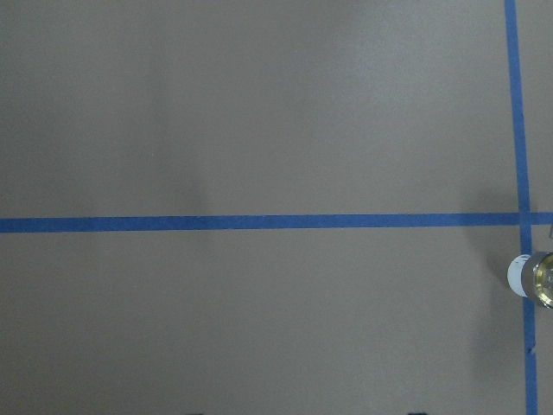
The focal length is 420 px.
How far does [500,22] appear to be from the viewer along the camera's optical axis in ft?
1.16

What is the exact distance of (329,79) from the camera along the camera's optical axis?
330 millimetres

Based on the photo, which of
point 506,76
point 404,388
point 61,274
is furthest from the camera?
point 506,76

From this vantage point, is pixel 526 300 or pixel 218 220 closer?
pixel 218 220

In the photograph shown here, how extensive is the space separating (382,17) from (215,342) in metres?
0.28

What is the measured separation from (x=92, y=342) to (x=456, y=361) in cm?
27.2

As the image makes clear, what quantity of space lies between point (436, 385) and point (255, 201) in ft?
0.65

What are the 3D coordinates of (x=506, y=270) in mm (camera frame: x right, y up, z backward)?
(157, -50, -340)

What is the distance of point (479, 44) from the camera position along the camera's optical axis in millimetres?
348

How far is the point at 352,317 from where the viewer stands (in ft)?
1.05

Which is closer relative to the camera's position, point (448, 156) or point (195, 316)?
point (195, 316)

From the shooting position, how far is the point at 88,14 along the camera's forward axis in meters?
0.31

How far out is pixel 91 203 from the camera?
0.995 ft

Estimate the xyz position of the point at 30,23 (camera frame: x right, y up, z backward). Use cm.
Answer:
(-20.5, 13.4, -30.5)

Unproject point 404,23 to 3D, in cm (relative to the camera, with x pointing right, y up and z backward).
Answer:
(7.5, 14.9, -34.1)

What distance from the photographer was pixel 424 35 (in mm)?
343

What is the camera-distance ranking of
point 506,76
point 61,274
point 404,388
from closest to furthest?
point 61,274 < point 404,388 < point 506,76

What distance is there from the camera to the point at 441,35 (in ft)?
1.13

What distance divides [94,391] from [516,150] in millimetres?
372

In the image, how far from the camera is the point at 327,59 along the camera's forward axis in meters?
0.33

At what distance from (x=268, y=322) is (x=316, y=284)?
1.79 inches

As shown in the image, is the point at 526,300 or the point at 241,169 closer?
the point at 241,169

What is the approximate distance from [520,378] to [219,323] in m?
0.24
